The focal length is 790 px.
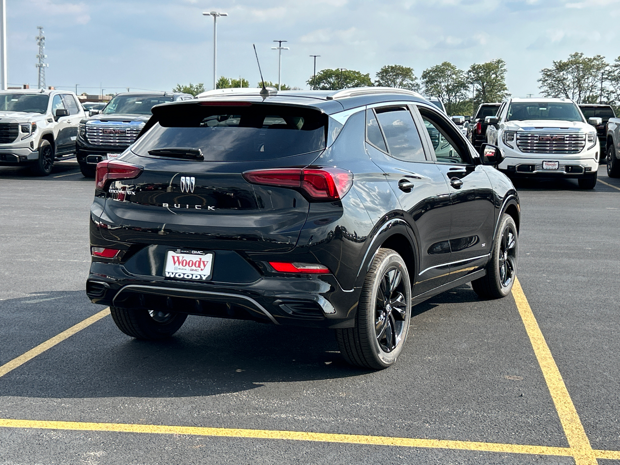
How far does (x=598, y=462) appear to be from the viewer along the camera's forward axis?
3.64m

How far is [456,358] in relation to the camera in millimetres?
5273

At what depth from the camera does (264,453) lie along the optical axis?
3.71 metres

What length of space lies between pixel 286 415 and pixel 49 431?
121cm

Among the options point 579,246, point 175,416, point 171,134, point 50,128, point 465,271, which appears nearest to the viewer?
point 175,416

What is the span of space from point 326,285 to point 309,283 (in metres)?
0.10

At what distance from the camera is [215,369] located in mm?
5000

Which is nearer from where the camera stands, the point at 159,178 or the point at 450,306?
the point at 159,178

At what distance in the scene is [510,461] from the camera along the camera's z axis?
3.65m

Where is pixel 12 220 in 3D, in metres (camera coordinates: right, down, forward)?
(-4.53, -0.18, 11.98)

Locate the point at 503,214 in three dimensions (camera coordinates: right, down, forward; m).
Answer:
(1.72, -0.16, 6.98)

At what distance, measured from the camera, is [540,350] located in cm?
547

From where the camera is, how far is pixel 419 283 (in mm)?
5516

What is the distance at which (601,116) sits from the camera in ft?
97.7

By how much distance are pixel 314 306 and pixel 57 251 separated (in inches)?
224

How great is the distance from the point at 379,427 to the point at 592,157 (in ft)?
51.0

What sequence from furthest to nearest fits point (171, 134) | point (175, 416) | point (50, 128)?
point (50, 128), point (171, 134), point (175, 416)

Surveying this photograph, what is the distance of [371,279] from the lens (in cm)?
473

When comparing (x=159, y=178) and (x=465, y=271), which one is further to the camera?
(x=465, y=271)

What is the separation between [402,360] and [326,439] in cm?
147

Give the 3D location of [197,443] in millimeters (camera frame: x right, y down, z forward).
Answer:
(-548, 1026, 3812)

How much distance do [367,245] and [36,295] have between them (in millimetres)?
3655
